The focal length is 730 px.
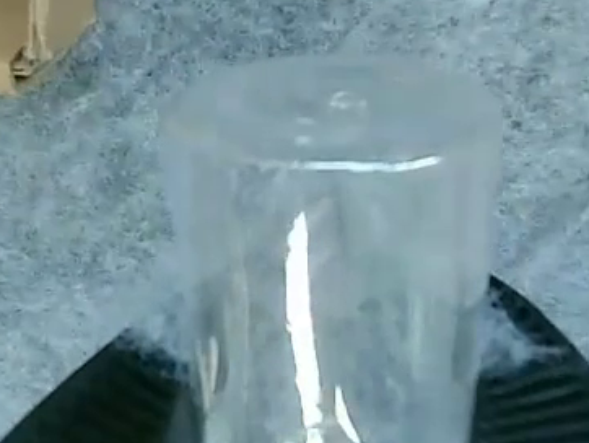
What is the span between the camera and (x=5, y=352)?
20.2 cm

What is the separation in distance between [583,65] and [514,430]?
92 millimetres

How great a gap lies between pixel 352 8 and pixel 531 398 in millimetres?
89

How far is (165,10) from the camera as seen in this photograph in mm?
154

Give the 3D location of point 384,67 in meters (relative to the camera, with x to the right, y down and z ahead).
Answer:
(0.019, -0.033, 0.158)

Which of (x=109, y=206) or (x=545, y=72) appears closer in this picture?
(x=545, y=72)

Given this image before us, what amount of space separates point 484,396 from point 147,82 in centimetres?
10.1

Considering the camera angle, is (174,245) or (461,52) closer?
(461,52)

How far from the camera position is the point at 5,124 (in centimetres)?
16.9

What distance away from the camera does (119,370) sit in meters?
0.11

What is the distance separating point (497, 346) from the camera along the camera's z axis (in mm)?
107

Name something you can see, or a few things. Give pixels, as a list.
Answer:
- clear bottle (332, 276)

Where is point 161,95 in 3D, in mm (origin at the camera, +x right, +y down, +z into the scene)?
(-30, -28, 164)

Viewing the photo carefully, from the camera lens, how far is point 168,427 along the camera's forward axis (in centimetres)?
10.1

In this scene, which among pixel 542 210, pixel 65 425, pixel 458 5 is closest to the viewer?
pixel 65 425

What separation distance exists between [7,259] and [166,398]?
10.0 cm

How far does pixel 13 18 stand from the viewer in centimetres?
12.8

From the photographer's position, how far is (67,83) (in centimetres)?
16.3
